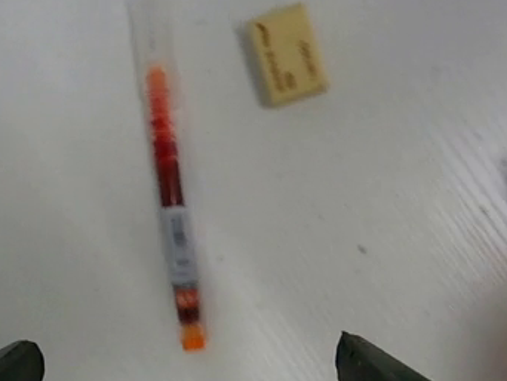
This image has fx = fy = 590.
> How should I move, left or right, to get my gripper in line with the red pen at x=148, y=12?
left
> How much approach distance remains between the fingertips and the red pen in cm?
14.8
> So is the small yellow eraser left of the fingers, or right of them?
right
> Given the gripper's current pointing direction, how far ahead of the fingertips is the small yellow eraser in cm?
12.4
